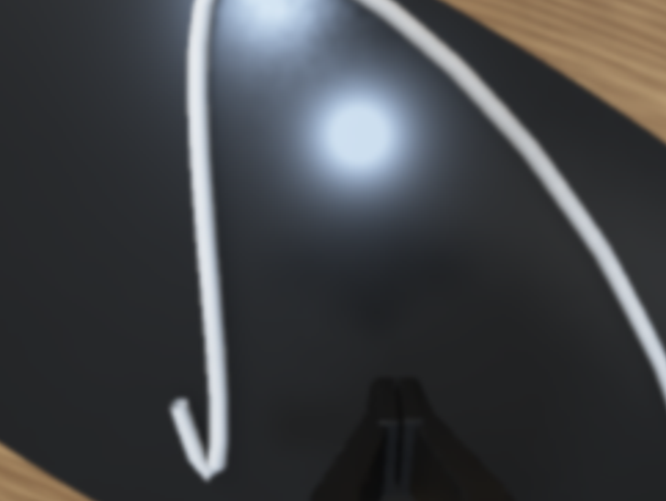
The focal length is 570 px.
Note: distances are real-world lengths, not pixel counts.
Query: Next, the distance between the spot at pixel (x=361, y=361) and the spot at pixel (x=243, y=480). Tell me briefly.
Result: Somewhere around 7.4 centimetres.
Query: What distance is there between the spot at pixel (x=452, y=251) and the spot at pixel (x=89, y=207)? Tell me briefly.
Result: The distance is about 13.1 centimetres.
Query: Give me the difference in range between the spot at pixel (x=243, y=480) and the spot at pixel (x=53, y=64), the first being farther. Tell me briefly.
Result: That's about 4.2 centimetres.
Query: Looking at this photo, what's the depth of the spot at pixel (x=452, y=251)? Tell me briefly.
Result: It's 19.8 centimetres away.
